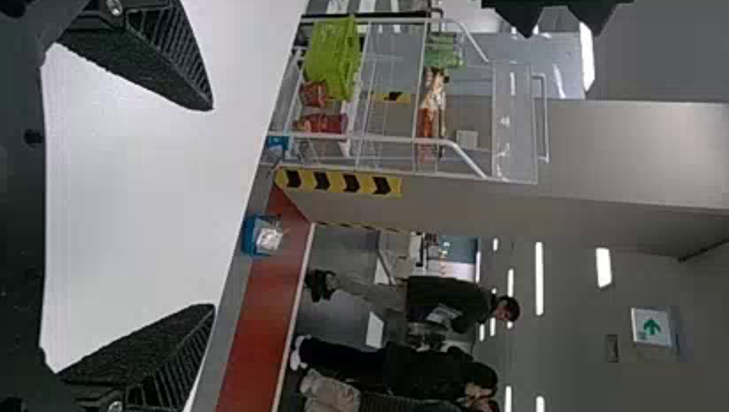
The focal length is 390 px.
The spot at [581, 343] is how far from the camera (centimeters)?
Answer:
426.7 cm
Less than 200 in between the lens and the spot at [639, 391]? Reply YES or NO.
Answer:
YES
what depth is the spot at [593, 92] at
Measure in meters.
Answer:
4.509 m
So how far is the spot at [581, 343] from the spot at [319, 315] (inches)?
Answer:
116.4 in
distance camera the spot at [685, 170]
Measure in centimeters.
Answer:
204.8 cm
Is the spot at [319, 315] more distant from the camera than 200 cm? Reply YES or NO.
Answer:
YES
